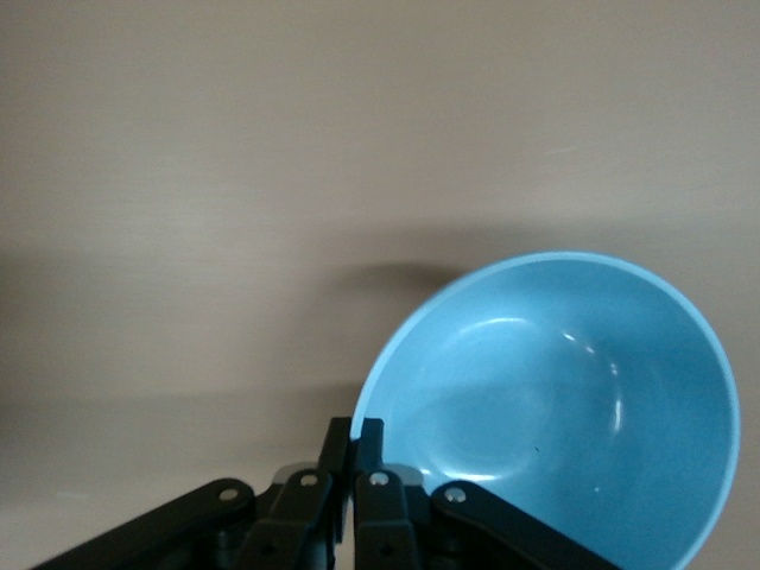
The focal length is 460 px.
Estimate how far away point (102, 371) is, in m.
0.203
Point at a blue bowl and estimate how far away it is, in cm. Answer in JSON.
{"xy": [558, 380], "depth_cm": 18.0}
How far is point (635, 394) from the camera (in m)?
0.171
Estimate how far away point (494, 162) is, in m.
0.206
